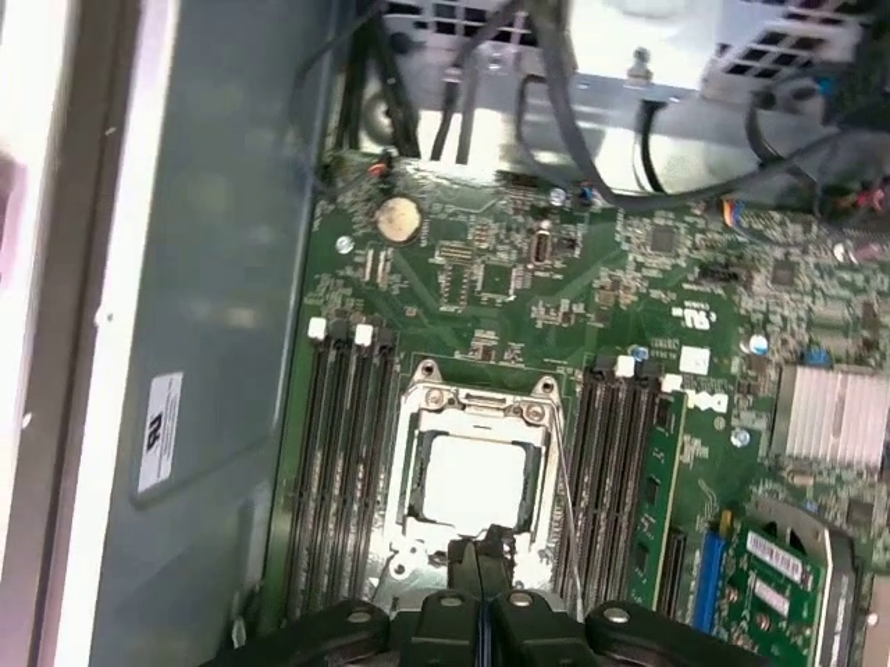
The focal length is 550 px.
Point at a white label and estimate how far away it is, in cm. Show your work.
Location: (163, 432)
Edge pixels: (153, 487), (167, 374)
Apparent span = √((167 - 153)² + (487 - 374)²) = 114 px
Real span ≈ 3.1 cm
Depth = focal length × real span / apparent span = 550 × 3.1 / 114 = 15.0 cm
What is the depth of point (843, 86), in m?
0.206
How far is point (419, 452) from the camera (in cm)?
25.6
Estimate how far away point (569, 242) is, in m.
0.254
